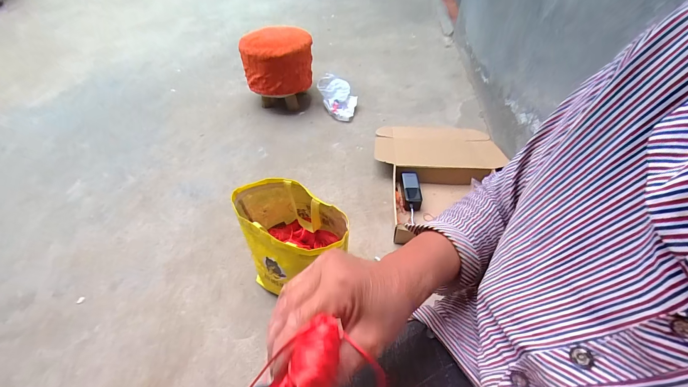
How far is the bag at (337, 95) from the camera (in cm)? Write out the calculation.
Opposite edges: (324, 76), (351, 120)
Real size ≈ 23.1 cm
Apparent size = sqrt((351 - 324)^2 + (120 - 76)^2) = 52 px
Focal length ≈ 310 px
Depth = focal length * real size / apparent size = 310 * 23.1 / 52 = 137.7 cm
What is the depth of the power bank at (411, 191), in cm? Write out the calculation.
Opposite edges: (409, 171), (414, 211)
Real size ≈ 13.1 cm
Apparent size = sqrt((414 - 409)^2 + (211 - 171)^2) = 40 px
Depth = focal length * real size / apparent size = 310 * 13.1 / 40 = 101.5 cm
